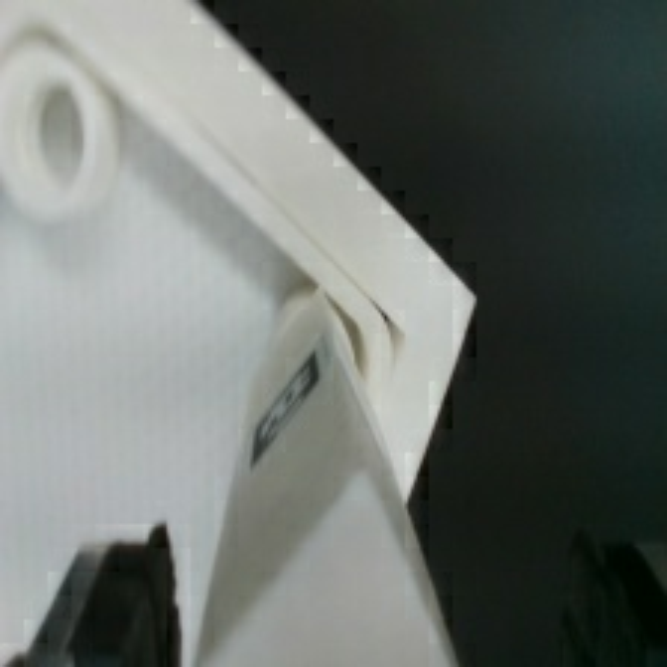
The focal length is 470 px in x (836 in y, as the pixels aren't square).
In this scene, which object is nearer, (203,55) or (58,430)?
(203,55)

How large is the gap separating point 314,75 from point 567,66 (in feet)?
0.360

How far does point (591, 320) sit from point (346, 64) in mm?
129

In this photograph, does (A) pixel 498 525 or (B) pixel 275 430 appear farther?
(A) pixel 498 525

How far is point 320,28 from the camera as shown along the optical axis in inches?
7.54

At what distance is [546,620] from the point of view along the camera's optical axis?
0.229 meters

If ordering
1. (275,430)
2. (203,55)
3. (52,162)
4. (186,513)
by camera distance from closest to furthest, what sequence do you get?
(275,430) → (203,55) → (52,162) → (186,513)

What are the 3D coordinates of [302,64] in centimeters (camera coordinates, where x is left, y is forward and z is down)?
(1.5, 19.2, -6.1)

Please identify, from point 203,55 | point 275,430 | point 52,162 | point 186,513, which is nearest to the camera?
point 275,430

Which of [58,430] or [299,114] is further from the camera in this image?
[58,430]

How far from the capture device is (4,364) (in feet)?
0.625

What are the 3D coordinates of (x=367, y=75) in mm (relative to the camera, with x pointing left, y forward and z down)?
(-12, 195, -59)

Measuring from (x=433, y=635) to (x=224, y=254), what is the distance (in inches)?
5.71

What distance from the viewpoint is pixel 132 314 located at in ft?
0.637

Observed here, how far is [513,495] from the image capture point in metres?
0.221

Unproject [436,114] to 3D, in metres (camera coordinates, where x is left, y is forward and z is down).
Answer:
(-0.042, 0.200, -0.051)

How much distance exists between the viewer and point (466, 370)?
212 millimetres

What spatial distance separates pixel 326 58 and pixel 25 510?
16.4cm

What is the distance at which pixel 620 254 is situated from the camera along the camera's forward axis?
21.5 cm

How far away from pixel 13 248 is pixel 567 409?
0.789ft

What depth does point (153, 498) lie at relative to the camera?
0.664ft

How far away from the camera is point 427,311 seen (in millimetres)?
179

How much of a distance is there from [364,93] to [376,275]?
0.159 feet
